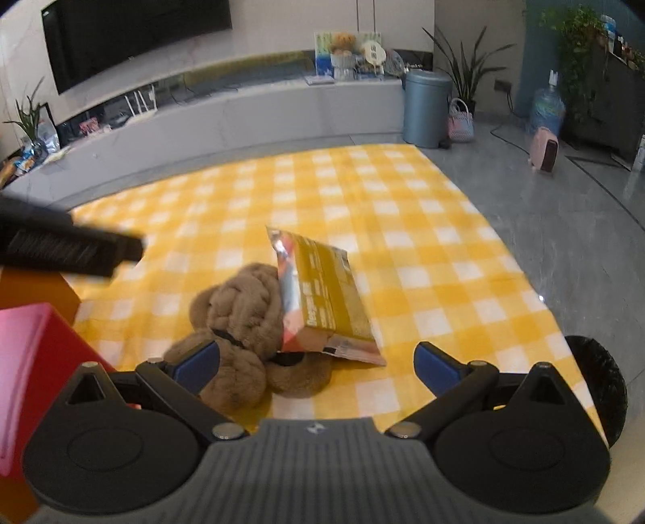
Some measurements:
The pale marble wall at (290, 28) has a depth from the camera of 50.8 inches.
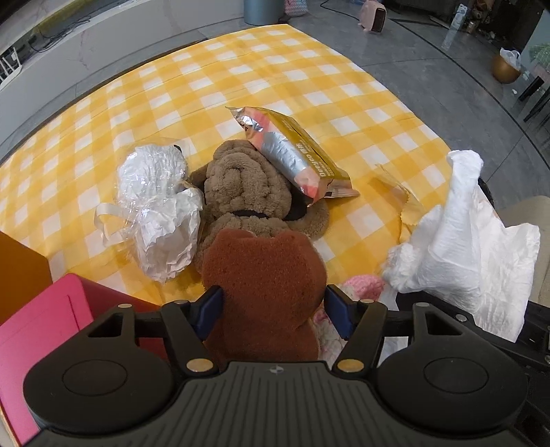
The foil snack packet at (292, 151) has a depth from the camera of 7.6 inches.
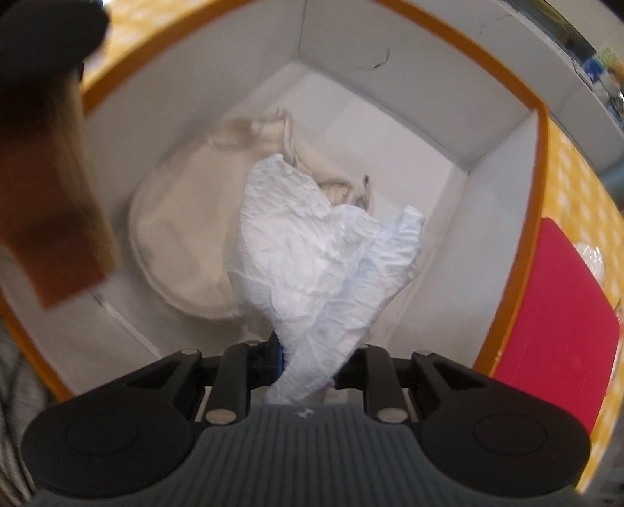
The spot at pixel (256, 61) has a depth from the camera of 8.3 inches.
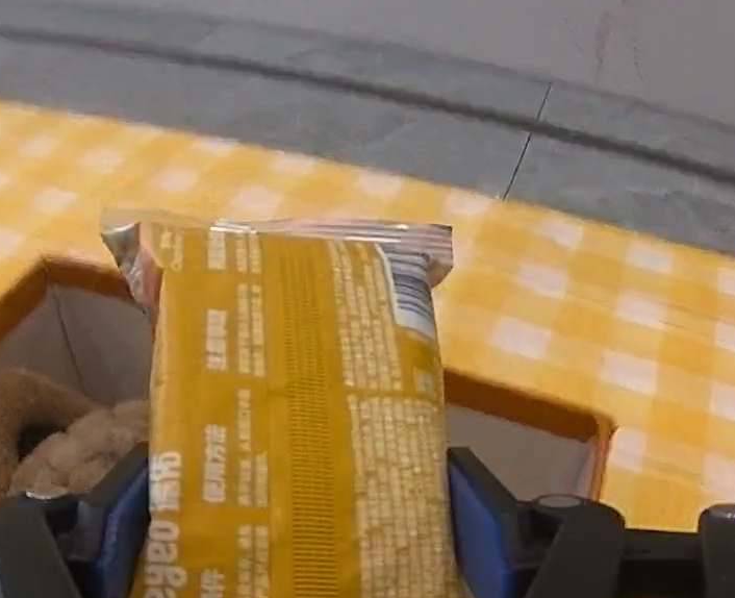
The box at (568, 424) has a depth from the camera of 9.3 inches.
